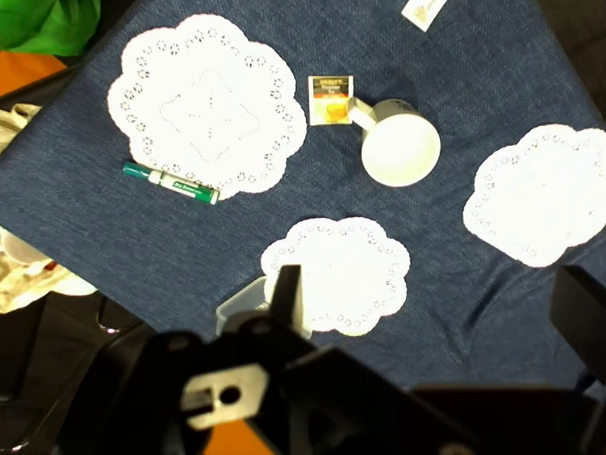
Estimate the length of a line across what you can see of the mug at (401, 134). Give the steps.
True size ~ 9.0 cm
Opposite edges: (362, 147), (432, 125)
Size in the image = sqrt((432 - 362)**2 + (147 - 125)**2) = 73 px
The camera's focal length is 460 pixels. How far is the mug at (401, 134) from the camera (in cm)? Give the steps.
Distance = focal length * true size / size in the image = 460 * 9.0 / 73 = 56.7 cm
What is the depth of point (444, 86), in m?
0.62
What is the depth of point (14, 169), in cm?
63.2
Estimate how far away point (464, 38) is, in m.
0.59
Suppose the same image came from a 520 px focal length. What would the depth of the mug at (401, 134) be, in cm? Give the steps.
Distance = focal length * true size / size in the image = 520 * 9.0 / 73 = 64.1 cm
